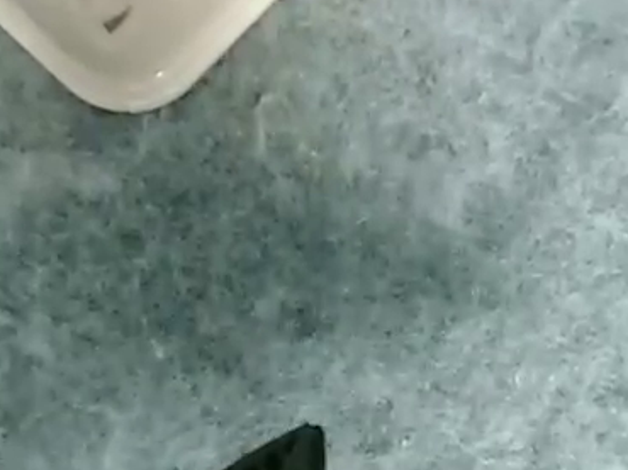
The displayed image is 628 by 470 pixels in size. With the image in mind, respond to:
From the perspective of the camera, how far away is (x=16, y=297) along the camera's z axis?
0.559 feet

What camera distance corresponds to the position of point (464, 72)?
178 mm

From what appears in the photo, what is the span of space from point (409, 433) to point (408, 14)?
95mm

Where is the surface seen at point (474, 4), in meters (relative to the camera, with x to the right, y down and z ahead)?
(0.037, -0.053, 0.181)

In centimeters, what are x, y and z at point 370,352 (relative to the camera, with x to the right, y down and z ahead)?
(1.2, 2.6, 16.7)

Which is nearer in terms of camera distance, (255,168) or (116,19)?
(116,19)

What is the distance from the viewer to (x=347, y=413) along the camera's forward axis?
0.541 ft

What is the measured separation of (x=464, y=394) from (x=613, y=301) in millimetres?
40

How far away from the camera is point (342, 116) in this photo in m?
0.176

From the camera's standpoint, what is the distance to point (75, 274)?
0.171m

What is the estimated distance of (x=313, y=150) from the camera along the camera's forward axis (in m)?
0.175

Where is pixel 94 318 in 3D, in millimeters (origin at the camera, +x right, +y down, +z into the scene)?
(-47, 18, 169)

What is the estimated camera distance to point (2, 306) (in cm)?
17.0

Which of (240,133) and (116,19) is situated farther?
(240,133)

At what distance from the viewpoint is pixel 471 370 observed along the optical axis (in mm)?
166

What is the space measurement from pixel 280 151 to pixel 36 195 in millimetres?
54

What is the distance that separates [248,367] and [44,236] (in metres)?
0.053

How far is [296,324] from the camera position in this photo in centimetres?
16.9

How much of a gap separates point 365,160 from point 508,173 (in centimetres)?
3.3
